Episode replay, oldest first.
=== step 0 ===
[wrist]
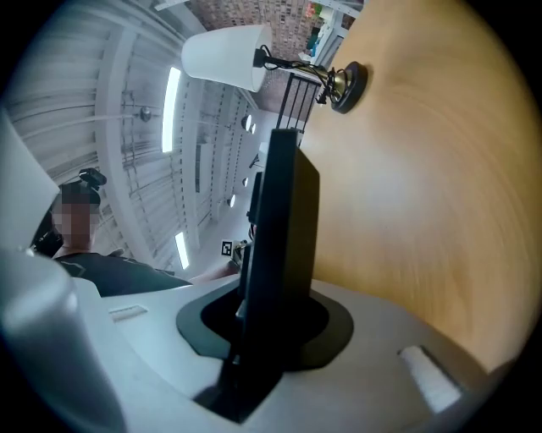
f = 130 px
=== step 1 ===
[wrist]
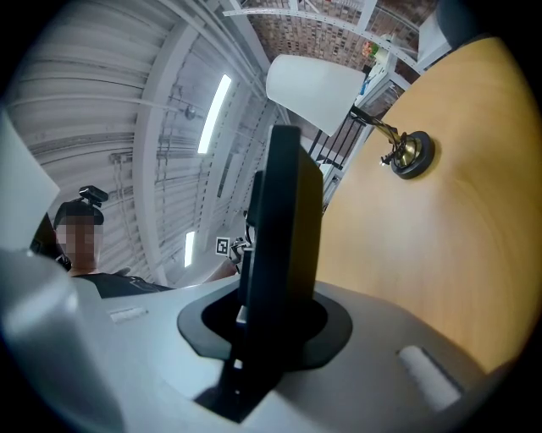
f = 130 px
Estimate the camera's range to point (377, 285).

~18.6 centimeters.

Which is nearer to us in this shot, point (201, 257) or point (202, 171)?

Point (202, 171).

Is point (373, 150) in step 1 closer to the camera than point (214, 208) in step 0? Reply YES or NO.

YES.

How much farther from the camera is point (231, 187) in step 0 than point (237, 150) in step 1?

111.6 centimeters.

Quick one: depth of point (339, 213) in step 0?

~20.0 centimeters.

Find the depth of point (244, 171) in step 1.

~433.9 centimeters.

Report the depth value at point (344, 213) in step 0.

~18.6 centimeters.

